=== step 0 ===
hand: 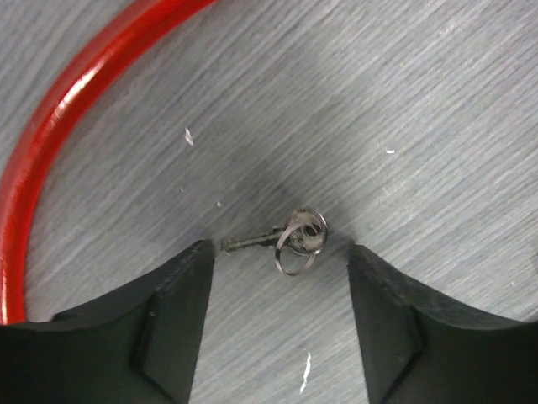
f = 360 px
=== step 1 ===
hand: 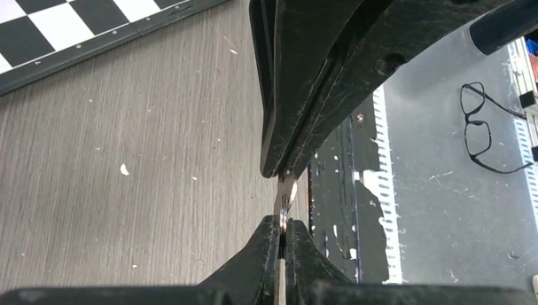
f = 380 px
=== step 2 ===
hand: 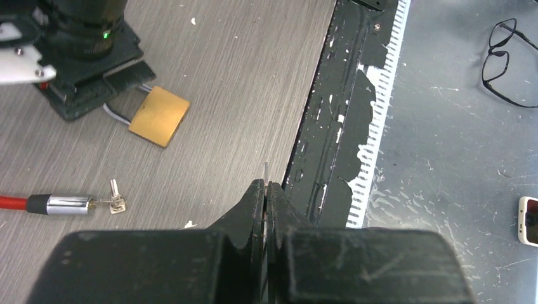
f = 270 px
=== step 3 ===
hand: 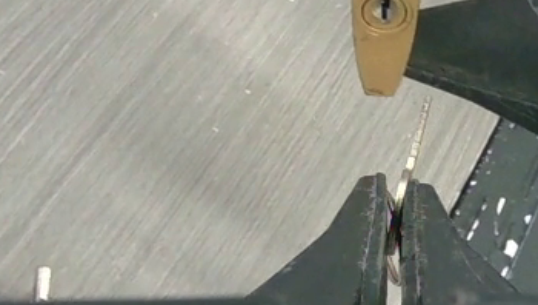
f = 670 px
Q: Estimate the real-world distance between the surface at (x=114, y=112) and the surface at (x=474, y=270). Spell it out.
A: Thirty-seven centimetres.
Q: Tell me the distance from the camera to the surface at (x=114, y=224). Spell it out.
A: Forty-three centimetres.
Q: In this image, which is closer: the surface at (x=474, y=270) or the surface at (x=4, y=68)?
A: The surface at (x=474, y=270).
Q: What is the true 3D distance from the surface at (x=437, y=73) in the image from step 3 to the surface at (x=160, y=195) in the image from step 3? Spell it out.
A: Twenty-seven centimetres.
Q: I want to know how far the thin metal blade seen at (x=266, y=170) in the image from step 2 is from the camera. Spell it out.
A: Thirty-eight centimetres.
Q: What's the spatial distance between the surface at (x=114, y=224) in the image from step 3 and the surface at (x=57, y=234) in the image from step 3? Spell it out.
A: Three centimetres.
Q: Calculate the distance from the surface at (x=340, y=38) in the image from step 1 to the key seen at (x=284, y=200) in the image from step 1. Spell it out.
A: Six centimetres.
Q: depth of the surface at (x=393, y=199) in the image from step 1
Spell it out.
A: Forty-eight centimetres.
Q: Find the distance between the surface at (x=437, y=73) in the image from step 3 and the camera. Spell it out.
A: Twenty centimetres.
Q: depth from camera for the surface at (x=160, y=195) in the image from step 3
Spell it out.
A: Forty-four centimetres.
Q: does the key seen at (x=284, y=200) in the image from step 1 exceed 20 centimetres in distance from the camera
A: No.
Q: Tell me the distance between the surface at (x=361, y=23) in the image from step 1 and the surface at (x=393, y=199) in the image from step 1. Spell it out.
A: Forty-one centimetres.
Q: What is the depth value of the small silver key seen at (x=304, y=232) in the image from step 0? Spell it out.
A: Fifteen centimetres.
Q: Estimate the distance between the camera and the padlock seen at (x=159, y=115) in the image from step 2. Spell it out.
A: Thirty-four centimetres.
